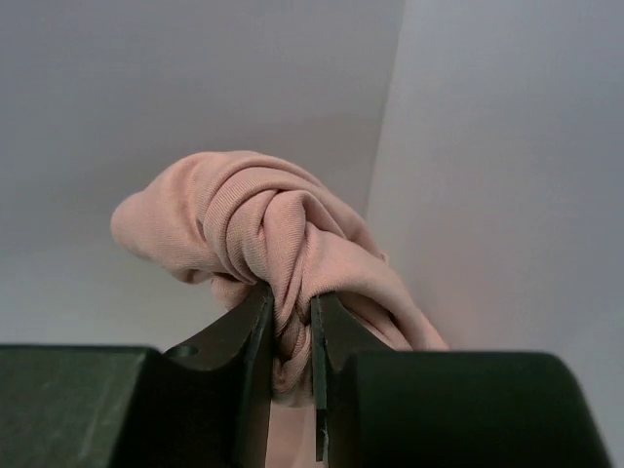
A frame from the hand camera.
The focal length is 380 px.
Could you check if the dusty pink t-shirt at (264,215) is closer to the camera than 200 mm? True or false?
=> true
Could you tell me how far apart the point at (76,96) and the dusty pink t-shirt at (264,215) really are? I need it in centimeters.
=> 18.8 cm
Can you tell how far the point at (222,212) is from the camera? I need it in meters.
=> 0.121 m
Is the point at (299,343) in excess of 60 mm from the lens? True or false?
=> true
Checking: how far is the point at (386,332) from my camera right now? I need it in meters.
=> 0.134 m
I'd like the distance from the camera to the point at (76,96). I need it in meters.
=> 0.232 m
